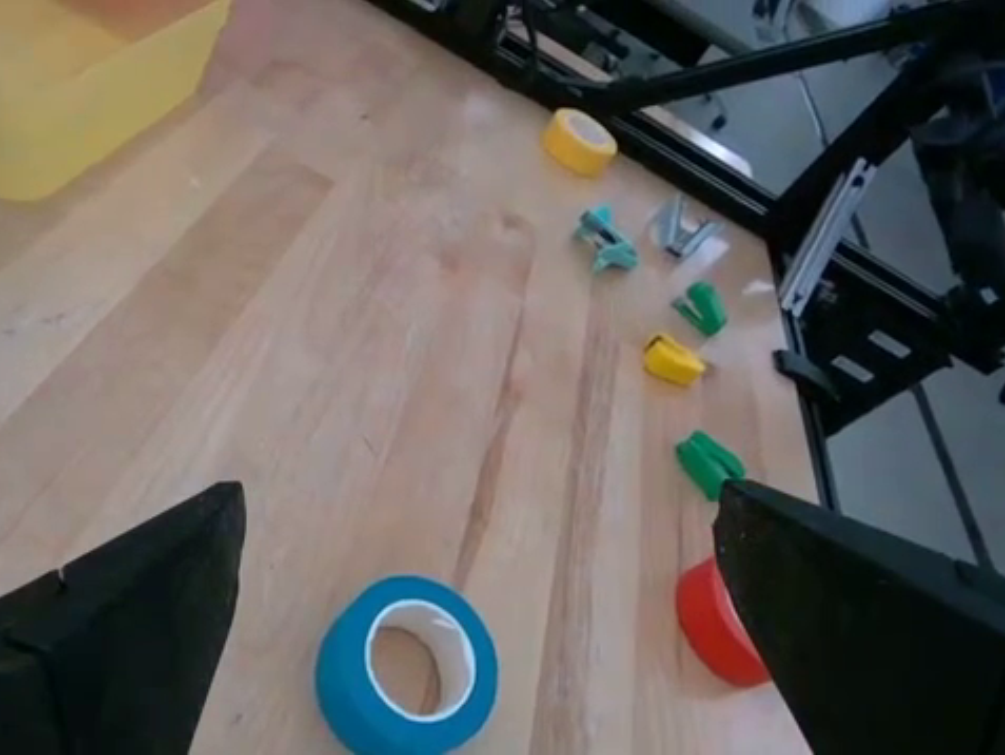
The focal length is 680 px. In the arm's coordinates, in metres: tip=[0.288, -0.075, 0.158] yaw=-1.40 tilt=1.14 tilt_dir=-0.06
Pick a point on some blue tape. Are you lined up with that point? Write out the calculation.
Blue tape: pixel (405, 669)
Going straight down, the gripper lands at: (213, 744)
Offset right in the picture ≈ 0.065 m
Offset up in the picture ≈ 0.032 m
Picture right, in the arm's axes = (cos(yaw), sin(yaw)) = (cos(-1.40), sin(-1.40)) = (0.170, -0.985)
Picture up, in the arm's axes = (-sin(yaw), cos(yaw)) = (0.985, 0.170)
Move = offset right × picture right + offset up × picture up = 0.065 × (0.170, -0.985) + 0.032 × (0.985, 0.170) = (0.043, -0.059) m
Goal = tip + move = (0.288, -0.075) + (0.043, -0.059) = (0.331, -0.134) m
Distance to move = √(0.043² + (-0.059)²) = 0.073 m
Lined up (within 0.02 m)? 0.073 ≥ 0.02, so no
